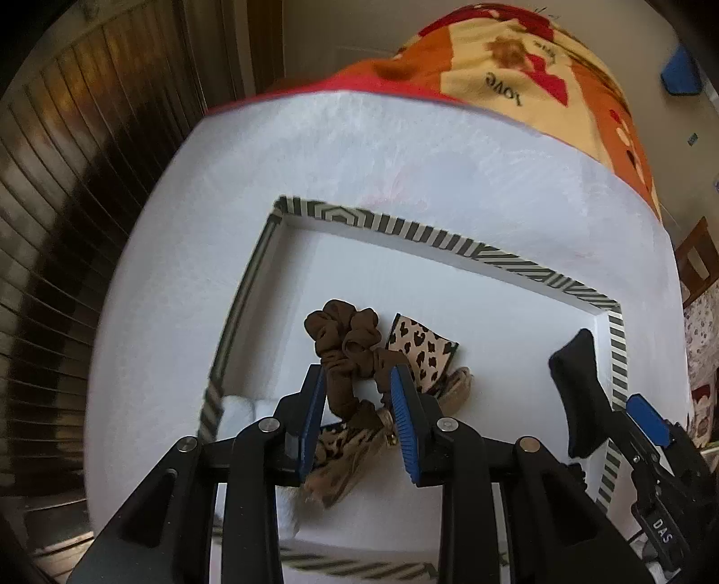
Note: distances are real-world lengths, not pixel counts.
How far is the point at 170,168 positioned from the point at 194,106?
0.703ft

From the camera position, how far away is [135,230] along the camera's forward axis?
0.18 meters

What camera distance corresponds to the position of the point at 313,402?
3.39 inches

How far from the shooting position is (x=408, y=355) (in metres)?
0.18

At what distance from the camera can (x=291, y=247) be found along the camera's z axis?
19.7cm

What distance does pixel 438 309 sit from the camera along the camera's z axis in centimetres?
19.6

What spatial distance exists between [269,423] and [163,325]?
150mm

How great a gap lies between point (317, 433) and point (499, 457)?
0.187 feet

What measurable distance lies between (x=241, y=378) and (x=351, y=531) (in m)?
0.13

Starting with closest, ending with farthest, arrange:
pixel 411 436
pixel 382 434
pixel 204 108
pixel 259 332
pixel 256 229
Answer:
1. pixel 411 436
2. pixel 382 434
3. pixel 259 332
4. pixel 256 229
5. pixel 204 108

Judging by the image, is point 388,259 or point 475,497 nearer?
point 475,497

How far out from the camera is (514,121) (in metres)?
0.21

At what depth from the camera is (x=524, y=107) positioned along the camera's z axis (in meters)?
0.22

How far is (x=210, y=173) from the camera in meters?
0.20

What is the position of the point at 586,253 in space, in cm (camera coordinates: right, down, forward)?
(24.0, -5.1, 21.7)

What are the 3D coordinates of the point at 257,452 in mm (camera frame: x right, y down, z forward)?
(-27, 40, 62)

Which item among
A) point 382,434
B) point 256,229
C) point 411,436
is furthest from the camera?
point 256,229

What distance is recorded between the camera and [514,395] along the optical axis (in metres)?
0.18

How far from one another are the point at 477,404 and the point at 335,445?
0.11 meters

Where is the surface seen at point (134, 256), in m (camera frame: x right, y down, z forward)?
(-0.193, -0.038, 0.175)

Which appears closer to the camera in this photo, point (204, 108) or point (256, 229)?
point (256, 229)

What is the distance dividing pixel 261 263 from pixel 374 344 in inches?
3.45
